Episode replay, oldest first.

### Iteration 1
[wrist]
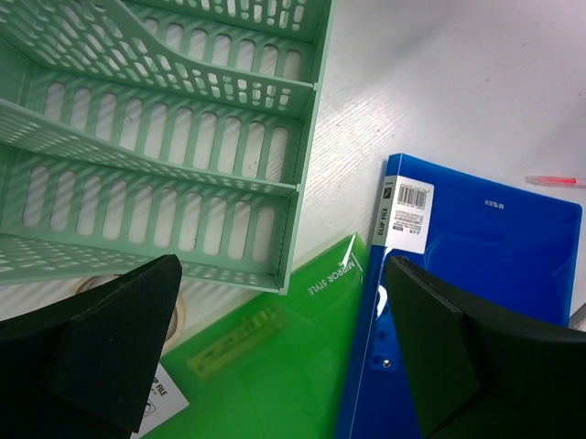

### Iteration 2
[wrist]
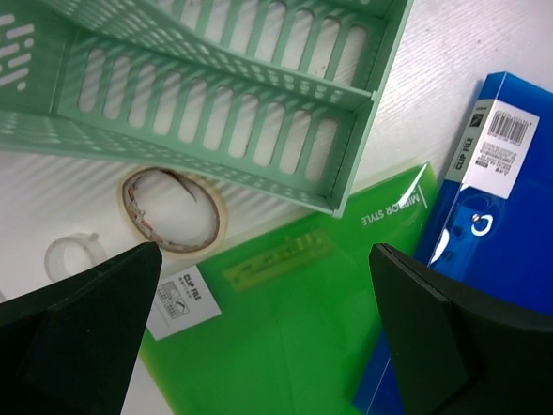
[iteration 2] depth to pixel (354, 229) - 32 cm
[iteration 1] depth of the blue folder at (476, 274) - 37 cm
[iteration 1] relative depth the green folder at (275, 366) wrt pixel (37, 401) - 28 cm
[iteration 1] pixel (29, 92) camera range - 32 cm
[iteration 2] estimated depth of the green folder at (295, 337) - 34 cm
